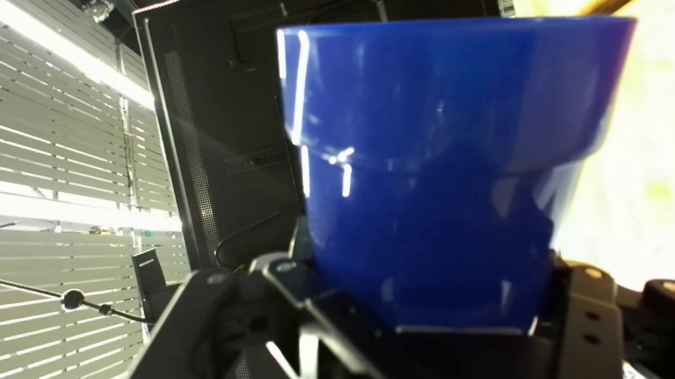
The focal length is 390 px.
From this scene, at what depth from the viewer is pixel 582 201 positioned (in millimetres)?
400

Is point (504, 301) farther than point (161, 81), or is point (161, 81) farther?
point (161, 81)

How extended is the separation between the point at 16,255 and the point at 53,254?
24.3 cm

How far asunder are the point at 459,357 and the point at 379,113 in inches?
2.21

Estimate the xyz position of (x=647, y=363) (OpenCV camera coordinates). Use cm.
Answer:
(8.9, 5.0, 11.3)

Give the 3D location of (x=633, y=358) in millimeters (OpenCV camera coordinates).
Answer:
(86, 49, 115)

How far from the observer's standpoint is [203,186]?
955 millimetres

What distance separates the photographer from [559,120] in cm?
8.2

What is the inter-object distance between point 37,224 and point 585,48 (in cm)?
339.5

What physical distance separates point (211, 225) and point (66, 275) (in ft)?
8.388

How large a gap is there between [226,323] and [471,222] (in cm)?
6.9

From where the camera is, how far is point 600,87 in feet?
0.268

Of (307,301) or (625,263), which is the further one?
(625,263)

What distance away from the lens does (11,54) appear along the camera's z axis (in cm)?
281.8

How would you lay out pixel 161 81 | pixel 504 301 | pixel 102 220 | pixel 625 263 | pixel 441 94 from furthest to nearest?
pixel 102 220, pixel 161 81, pixel 625 263, pixel 504 301, pixel 441 94

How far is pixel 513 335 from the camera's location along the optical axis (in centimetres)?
9.3

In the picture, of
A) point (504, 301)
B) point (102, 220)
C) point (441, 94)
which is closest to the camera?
point (441, 94)

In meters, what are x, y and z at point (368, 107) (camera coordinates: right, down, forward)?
(0.007, -0.018, 0.088)

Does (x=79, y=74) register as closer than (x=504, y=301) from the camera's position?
No

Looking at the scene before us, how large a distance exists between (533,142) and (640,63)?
272 millimetres

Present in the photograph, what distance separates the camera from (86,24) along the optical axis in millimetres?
3545

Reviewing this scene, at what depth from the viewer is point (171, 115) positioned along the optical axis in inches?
37.97

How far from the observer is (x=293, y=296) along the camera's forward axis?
0.333ft
